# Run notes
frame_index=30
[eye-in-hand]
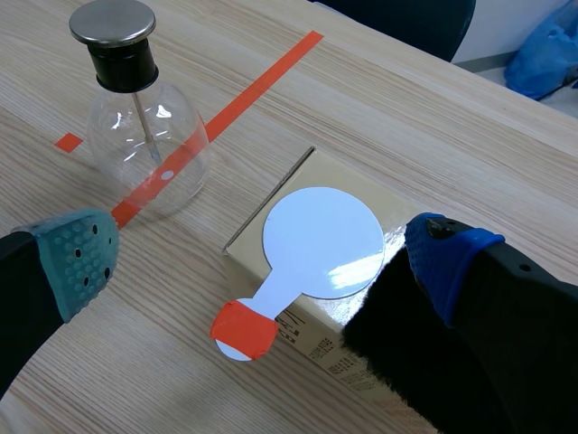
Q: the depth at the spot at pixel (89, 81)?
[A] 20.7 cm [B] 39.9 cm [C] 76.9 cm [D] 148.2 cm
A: B
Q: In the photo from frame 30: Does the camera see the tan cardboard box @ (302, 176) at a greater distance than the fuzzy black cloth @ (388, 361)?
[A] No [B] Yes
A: B
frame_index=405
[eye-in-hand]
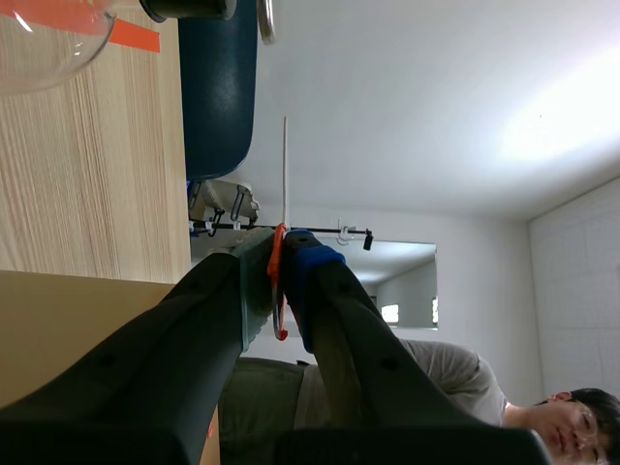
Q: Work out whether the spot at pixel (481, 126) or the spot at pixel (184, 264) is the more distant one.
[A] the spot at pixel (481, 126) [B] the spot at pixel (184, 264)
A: A
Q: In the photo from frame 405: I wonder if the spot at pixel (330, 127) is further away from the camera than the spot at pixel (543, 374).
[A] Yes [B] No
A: B
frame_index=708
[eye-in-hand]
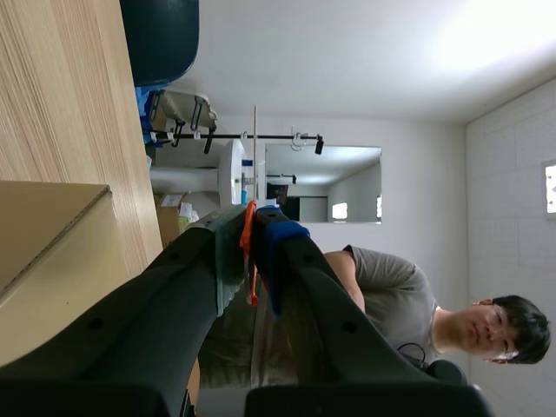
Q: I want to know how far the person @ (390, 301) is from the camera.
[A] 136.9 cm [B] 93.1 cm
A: B
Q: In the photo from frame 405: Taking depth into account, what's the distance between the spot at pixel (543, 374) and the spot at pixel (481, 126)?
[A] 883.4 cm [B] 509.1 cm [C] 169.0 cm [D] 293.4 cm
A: C
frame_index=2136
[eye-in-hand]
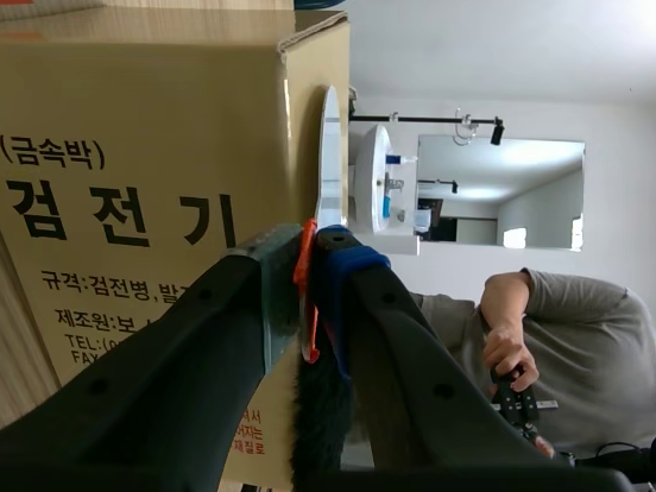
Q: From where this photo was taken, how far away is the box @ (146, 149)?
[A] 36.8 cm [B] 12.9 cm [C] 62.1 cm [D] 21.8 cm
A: B
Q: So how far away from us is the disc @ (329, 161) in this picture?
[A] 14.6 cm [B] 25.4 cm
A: A
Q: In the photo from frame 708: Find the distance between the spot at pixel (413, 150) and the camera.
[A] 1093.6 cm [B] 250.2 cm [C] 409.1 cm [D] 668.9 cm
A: B
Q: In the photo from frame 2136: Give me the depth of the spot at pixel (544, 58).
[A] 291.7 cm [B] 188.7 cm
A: B
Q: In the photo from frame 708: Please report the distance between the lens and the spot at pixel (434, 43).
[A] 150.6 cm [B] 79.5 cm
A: A
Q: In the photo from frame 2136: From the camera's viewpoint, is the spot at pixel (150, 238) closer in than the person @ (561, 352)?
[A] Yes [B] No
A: A
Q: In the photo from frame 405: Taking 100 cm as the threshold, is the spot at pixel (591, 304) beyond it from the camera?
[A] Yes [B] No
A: A
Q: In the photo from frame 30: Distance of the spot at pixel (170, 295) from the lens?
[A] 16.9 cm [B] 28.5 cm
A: B
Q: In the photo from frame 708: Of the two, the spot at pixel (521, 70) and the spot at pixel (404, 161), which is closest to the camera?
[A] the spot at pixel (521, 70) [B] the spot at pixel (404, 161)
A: A
